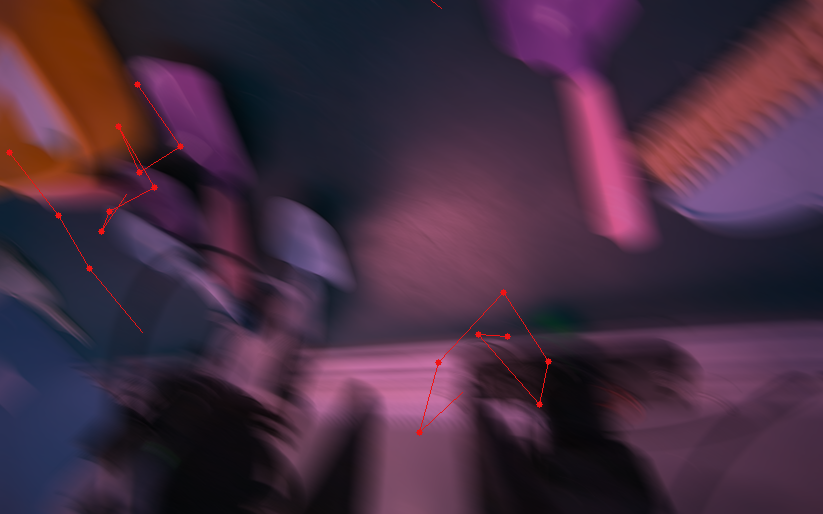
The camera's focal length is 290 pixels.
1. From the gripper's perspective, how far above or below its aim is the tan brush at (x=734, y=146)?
5.9 centimeters up
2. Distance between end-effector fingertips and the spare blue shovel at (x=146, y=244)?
approx. 40.1 centimeters
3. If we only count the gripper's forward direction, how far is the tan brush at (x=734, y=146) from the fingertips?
approx. 11.8 centimeters
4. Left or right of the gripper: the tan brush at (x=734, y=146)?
right
